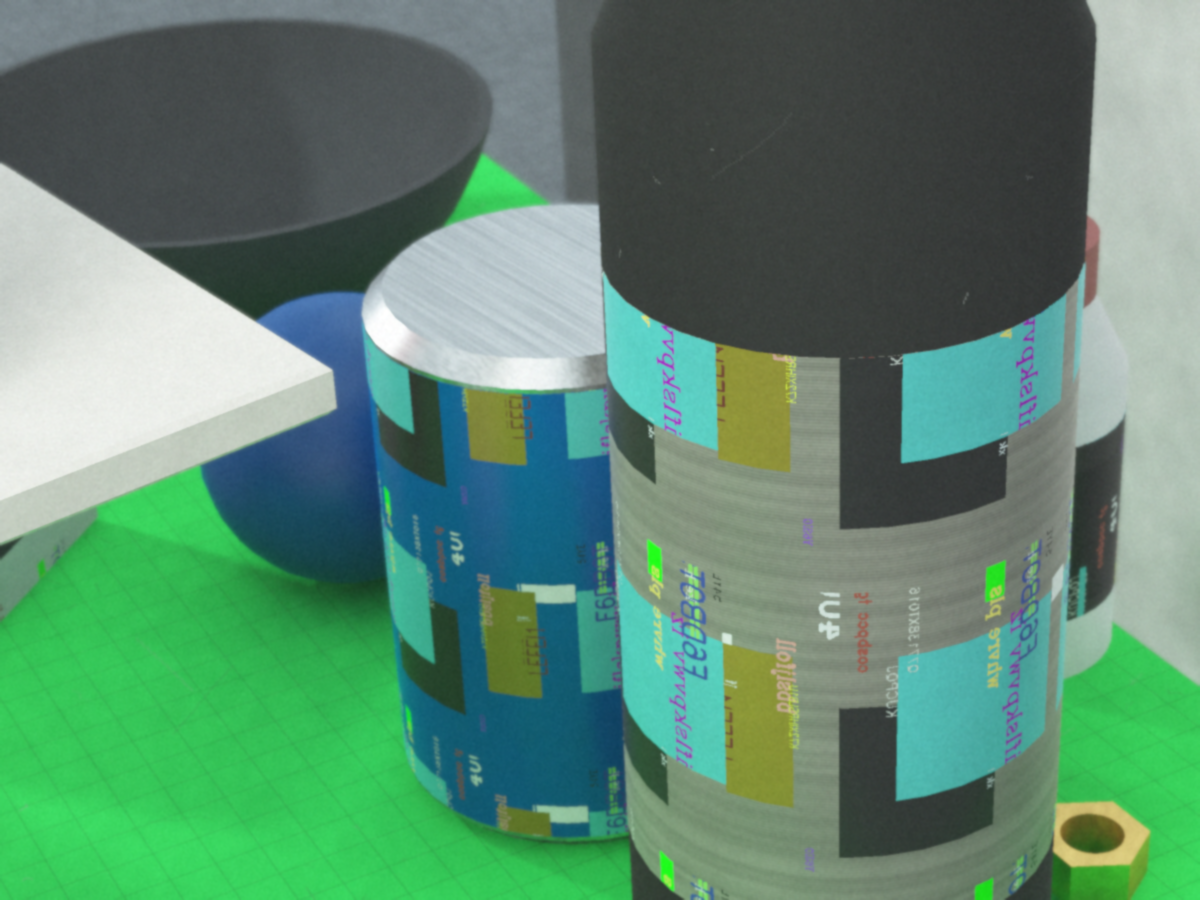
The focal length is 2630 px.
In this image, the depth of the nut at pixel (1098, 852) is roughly 51.5 centimeters.
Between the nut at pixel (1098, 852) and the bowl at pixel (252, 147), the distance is 38.0 centimeters.
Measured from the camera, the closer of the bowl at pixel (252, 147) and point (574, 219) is point (574, 219).
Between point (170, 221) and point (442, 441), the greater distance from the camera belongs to point (170, 221).
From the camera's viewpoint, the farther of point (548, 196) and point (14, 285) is point (548, 196).
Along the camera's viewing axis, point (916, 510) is 39.6 centimeters out.
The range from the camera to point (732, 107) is 36.8 centimeters.
